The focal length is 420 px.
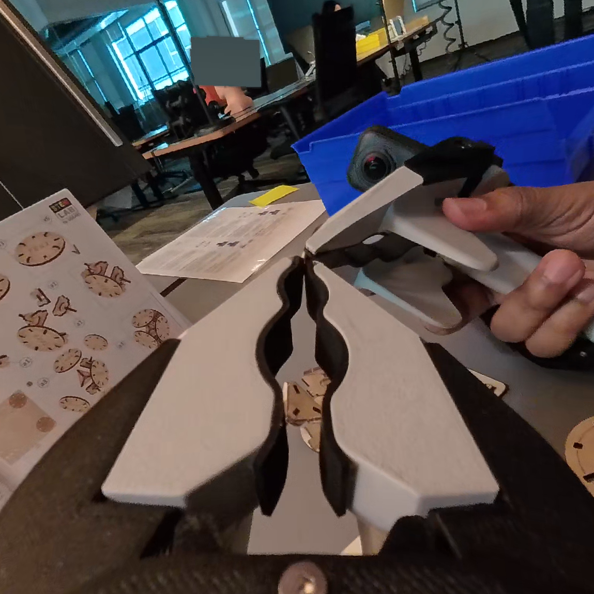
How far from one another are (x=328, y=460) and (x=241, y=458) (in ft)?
0.064

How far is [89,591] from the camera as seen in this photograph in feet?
0.164

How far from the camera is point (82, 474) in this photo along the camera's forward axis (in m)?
0.068

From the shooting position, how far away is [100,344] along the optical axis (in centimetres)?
35.3

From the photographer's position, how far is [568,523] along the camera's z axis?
0.192 feet

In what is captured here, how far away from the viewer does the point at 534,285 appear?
0.182m

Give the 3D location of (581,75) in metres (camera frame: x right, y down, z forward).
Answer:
(0.308, -0.237, 0.441)

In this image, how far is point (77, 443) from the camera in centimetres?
7.3

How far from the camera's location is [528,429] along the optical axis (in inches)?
2.88

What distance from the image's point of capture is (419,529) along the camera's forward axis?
58 millimetres

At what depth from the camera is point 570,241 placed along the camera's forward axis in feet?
0.631

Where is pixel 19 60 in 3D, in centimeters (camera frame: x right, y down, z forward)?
(-25.4, -21.7, 40.0)

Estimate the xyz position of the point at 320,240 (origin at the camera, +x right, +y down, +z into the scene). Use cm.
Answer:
(0.9, -2.0, 15.5)
